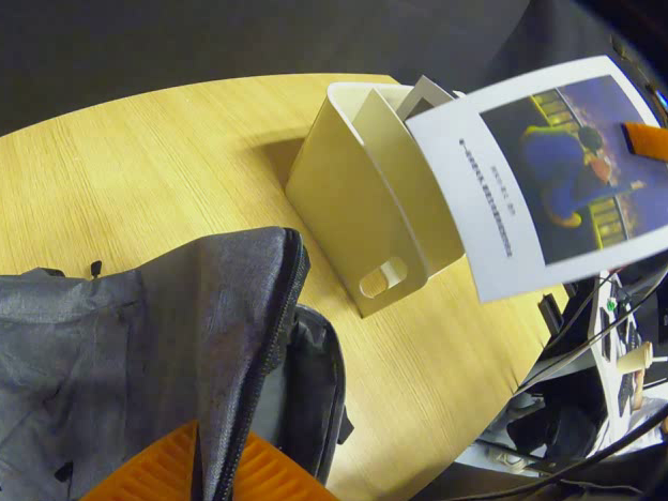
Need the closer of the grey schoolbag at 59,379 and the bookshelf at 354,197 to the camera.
The grey schoolbag is nearer the lens.
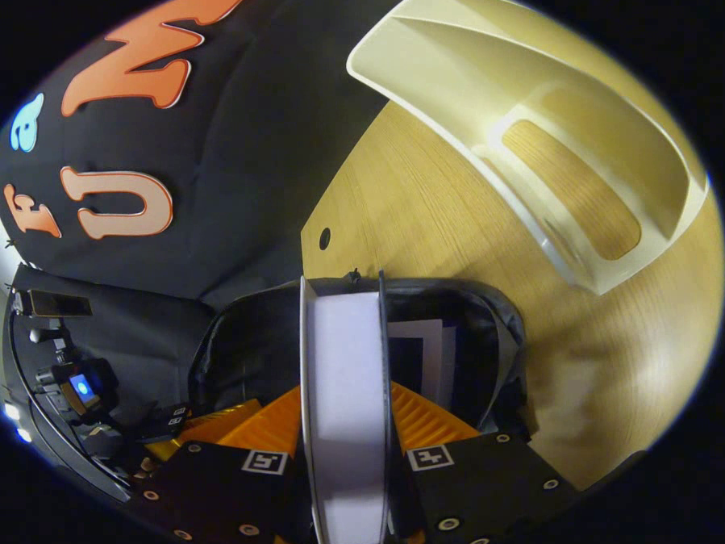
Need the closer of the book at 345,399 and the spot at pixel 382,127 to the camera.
The book at 345,399 is nearer the lens.
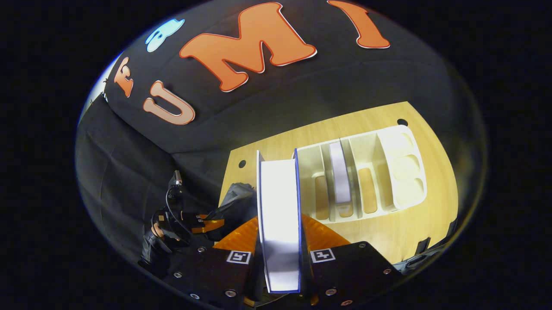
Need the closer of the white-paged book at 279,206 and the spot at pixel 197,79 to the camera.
The white-paged book at 279,206 is nearer the lens.
